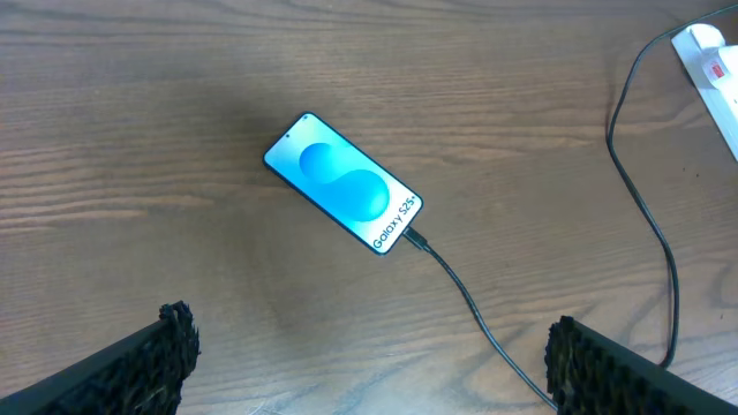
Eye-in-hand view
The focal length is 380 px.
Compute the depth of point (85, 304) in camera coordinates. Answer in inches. 12.3 in
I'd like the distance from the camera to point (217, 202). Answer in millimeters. 357 mm
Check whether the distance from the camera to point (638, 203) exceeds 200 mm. yes
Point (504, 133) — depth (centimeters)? 43.8 cm
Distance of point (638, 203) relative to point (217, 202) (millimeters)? 472 mm
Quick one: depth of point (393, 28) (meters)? 0.457 m
